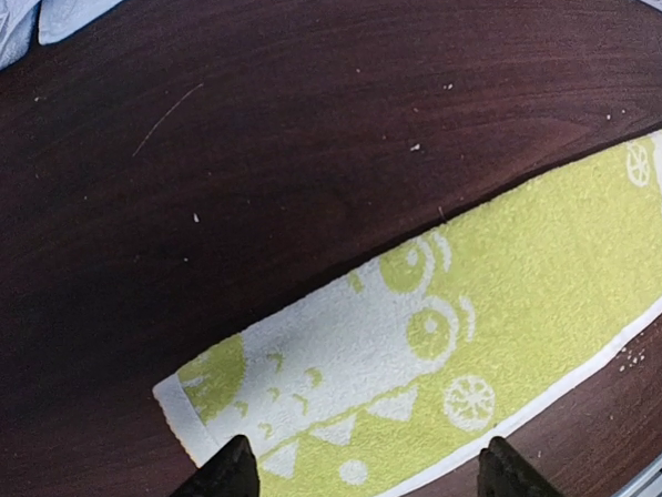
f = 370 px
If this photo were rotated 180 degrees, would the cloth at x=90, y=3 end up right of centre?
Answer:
Yes
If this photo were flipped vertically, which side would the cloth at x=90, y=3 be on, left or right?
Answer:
Left
